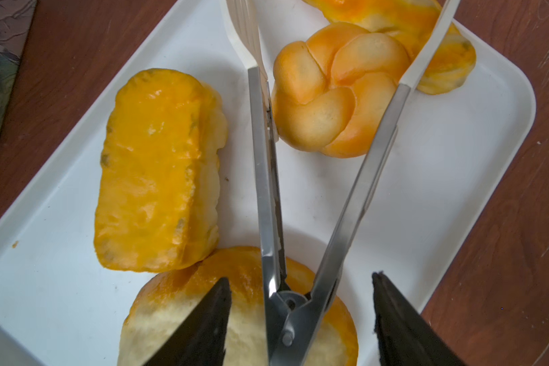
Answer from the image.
> What is the lateral distance, with direction, from the gripper tips to the braided stick? [inches]
Right by 1.9in.
> What is the lateral distance, with direction, from the gripper tips to the small loaf? [inches]
Left by 3.2in.
> What is the lateral distance, with direction, from the gripper tips to the knot roll? [inches]
Right by 0.7in.
> Along the approach direction, how far is the braided stick past the fingertips? [inches]
4.7in.
> How far forward is the knot roll, measured from the fingertips along where the gripper points? [inches]
3.3in.
